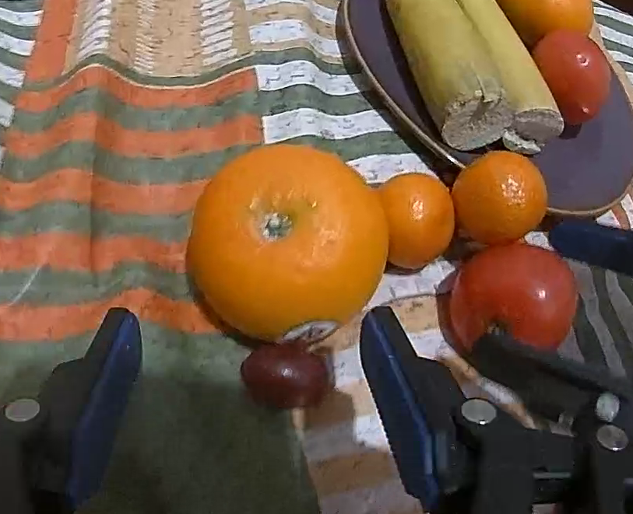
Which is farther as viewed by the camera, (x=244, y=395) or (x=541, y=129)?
(x=541, y=129)

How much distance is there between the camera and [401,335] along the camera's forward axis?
4.15 inches

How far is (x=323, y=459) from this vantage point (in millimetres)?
147

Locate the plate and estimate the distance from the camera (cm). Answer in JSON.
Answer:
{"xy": [587, 162], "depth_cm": 23.2}

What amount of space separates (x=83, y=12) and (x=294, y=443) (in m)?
0.207

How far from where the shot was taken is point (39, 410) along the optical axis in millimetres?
72

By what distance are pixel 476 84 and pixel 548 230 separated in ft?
0.262

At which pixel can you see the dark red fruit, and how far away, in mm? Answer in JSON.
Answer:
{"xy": [287, 375], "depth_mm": 146}

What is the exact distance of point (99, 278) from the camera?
14.8 cm

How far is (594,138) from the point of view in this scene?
9.61 inches

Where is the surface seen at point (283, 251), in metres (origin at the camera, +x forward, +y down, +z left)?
(0.133, -0.002, 0.009)

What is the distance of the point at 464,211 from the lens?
168mm

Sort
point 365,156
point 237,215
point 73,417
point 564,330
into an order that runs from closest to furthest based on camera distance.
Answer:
1. point 73,417
2. point 237,215
3. point 564,330
4. point 365,156

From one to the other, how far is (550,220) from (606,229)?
0.050 meters

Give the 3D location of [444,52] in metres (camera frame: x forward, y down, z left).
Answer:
(0.195, -0.089, -0.060)

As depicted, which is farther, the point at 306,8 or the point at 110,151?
the point at 306,8

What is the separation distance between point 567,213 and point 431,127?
7.7 cm

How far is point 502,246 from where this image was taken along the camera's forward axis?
0.542ft

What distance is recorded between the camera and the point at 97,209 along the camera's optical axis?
15.6 cm
